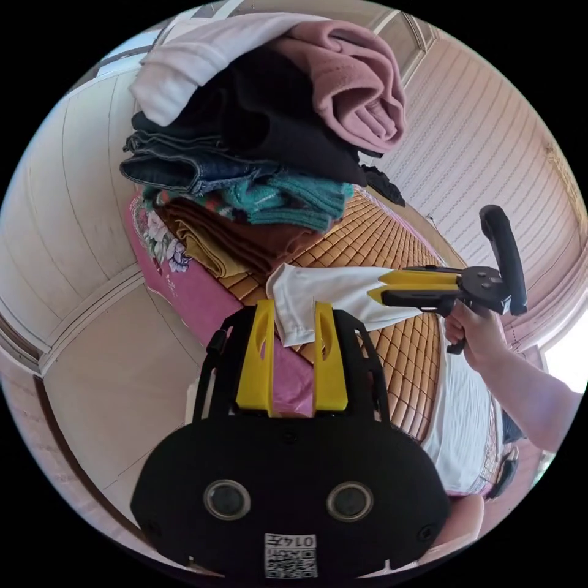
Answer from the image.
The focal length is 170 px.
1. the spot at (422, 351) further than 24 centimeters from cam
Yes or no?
yes
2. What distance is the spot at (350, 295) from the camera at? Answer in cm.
32.5 centimeters
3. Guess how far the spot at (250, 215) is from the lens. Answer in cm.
20.7 centimeters
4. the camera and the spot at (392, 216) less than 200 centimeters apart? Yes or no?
yes
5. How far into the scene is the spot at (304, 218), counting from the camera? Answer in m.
0.206 meters
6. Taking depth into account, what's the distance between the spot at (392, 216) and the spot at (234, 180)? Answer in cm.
103.6 centimeters
